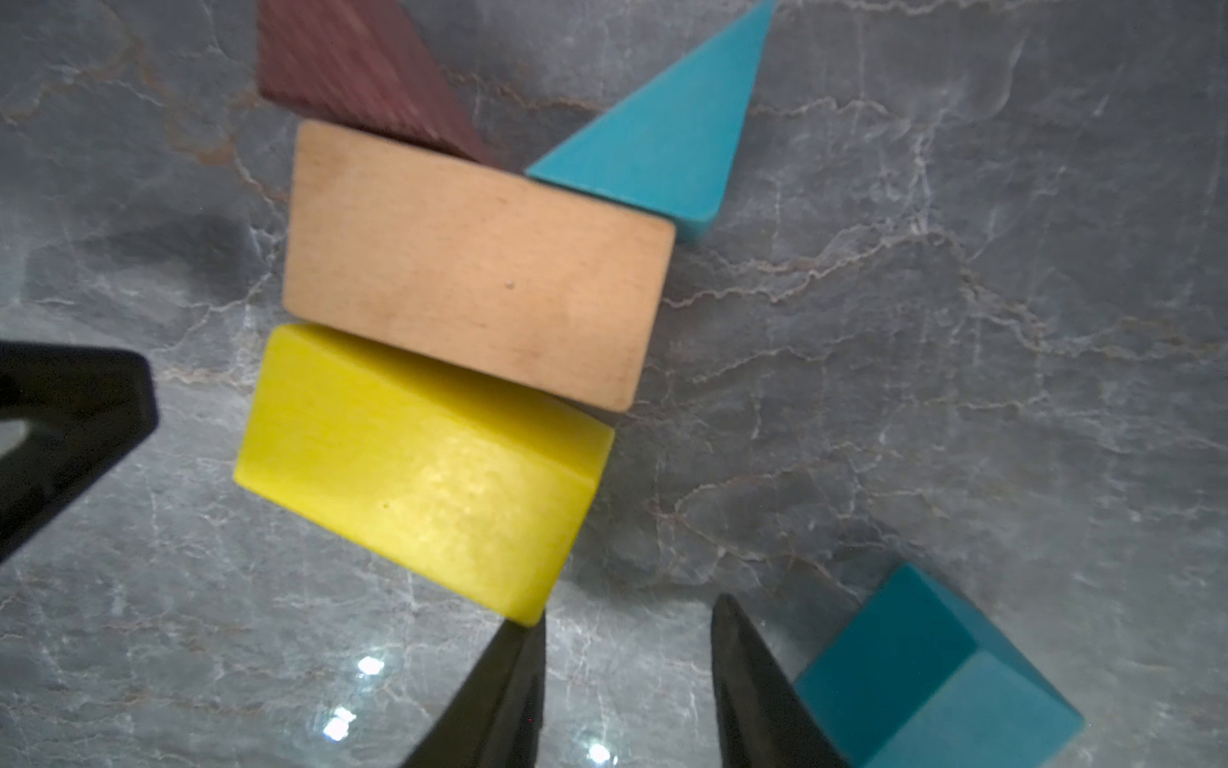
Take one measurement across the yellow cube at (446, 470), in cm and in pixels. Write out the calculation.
True size ≈ 5.8 cm
Edge pixels: (257, 386), (578, 529)
Size in pixels = √((578 - 257)² + (529 - 386)²) = 351 px
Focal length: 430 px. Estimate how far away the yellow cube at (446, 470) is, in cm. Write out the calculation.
Distance from the camera = focal length × true size / size in pixels = 430 × 5.8 / 351 = 7.1 cm
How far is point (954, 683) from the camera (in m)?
0.08
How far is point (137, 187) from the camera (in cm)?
10.4
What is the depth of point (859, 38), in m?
0.09
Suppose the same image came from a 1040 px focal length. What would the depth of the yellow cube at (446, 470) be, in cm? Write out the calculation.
Distance from the camera = focal length × true size / size in pixels = 1040 × 5.8 / 351 = 17.2 cm
